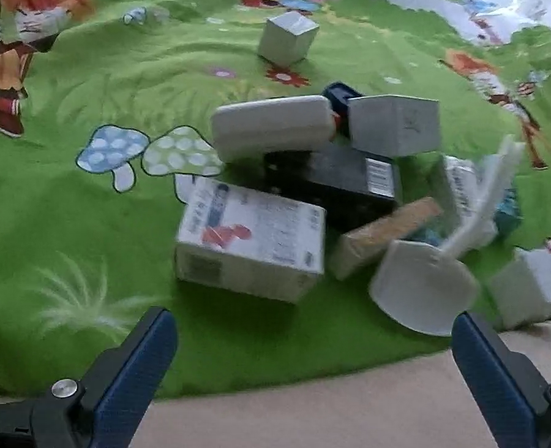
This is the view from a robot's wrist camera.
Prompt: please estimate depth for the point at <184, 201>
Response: Approximately 22.1 cm.

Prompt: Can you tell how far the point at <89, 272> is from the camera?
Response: Approximately 18.0 cm.

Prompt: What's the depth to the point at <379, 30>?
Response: Approximately 45.7 cm.

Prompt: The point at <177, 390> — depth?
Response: Approximately 16.3 cm.

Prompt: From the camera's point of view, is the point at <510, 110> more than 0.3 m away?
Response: Yes.

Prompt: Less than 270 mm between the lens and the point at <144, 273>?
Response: Yes.

